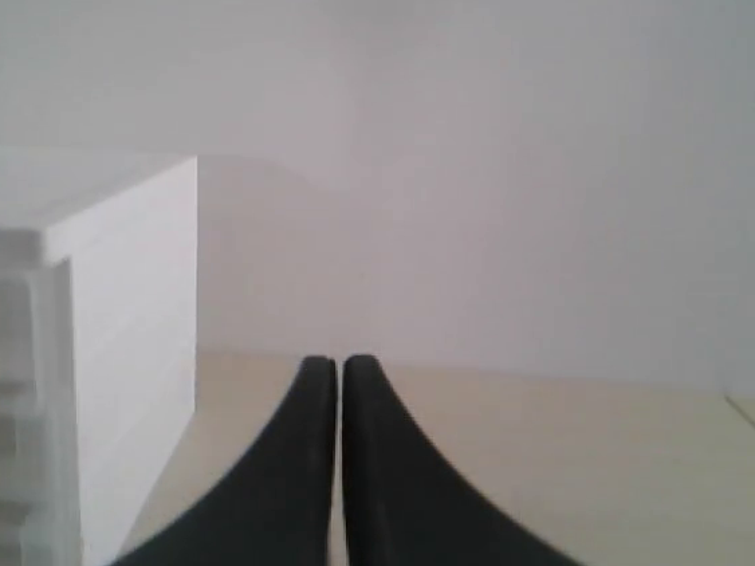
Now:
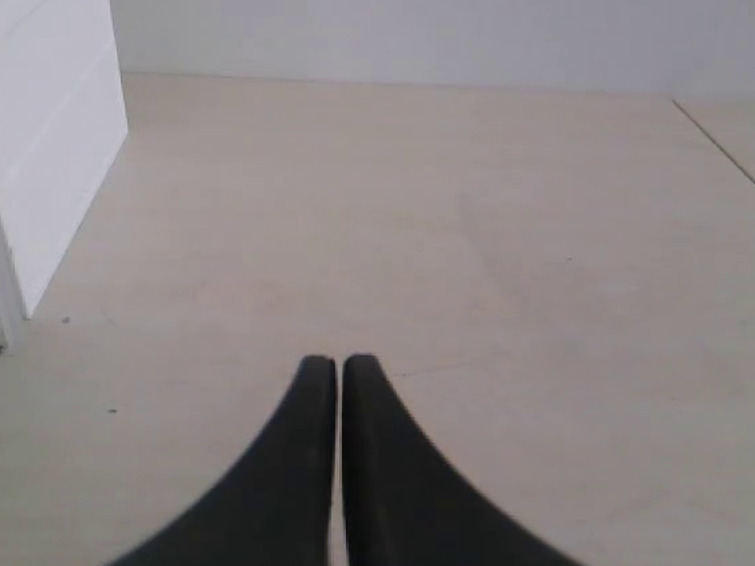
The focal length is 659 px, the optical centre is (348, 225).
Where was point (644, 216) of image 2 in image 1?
[707, 531]
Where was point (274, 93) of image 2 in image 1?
hidden
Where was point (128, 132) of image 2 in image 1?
[194, 411]
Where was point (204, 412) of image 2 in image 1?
out of view
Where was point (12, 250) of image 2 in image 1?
[84, 544]
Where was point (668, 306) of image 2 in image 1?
out of view
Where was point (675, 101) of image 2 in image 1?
[727, 399]
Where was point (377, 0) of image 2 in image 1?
[430, 294]
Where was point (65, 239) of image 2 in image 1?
[127, 528]
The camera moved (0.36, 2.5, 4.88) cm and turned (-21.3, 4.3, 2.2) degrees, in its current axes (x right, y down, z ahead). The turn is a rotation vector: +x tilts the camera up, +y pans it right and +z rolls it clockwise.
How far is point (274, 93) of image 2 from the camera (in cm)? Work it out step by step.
Match in image 1: hidden, so can't triangulate
Depth by eye: about 64.1 cm
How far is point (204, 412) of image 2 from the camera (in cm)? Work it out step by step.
Match in image 1: out of view, so can't triangulate
Depth by eye: about 31.3 cm
